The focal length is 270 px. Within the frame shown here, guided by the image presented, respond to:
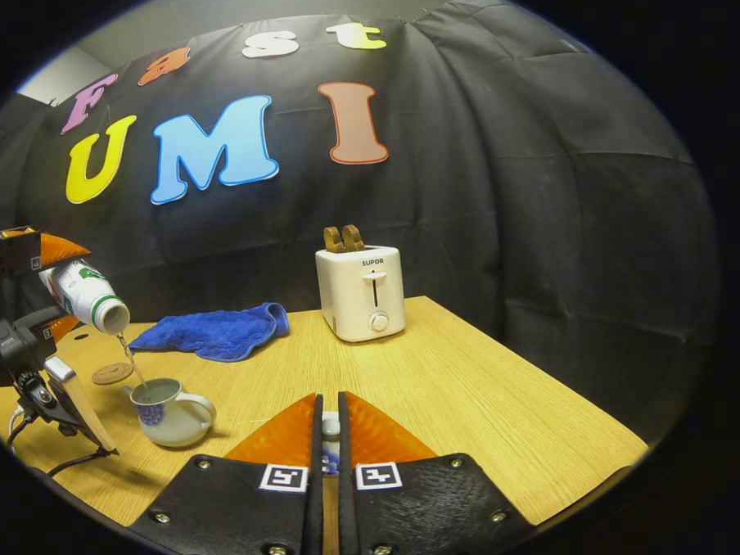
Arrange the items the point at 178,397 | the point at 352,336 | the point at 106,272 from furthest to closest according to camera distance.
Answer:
1. the point at 106,272
2. the point at 352,336
3. the point at 178,397

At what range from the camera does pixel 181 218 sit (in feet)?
1.731

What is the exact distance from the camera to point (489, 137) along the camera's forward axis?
543 millimetres

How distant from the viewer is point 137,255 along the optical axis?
19.95 inches

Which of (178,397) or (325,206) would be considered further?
(325,206)

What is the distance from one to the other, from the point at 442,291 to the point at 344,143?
518mm

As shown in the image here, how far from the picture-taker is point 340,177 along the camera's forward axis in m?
0.623

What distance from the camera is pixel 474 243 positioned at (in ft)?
2.039

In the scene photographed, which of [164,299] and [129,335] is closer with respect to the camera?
[129,335]

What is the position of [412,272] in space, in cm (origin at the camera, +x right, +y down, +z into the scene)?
(11.7, -1.7, 71.2)

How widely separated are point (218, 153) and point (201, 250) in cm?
29.9

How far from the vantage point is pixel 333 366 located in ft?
1.159

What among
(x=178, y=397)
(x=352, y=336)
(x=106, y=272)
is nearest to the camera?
(x=178, y=397)

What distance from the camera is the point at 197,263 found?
0.563 m

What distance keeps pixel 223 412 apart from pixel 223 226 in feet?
1.671

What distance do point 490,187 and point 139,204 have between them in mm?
935

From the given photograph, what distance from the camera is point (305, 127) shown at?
1.871 feet

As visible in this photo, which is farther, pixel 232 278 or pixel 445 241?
pixel 445 241

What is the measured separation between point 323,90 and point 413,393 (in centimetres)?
82.4

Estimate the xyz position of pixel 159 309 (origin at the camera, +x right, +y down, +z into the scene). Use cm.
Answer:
(-58.5, 10.0, 55.3)

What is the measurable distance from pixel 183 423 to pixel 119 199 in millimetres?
743

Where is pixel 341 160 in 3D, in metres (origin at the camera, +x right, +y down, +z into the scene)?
(-0.061, -0.344, 0.615)

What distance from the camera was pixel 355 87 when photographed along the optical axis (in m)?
0.580
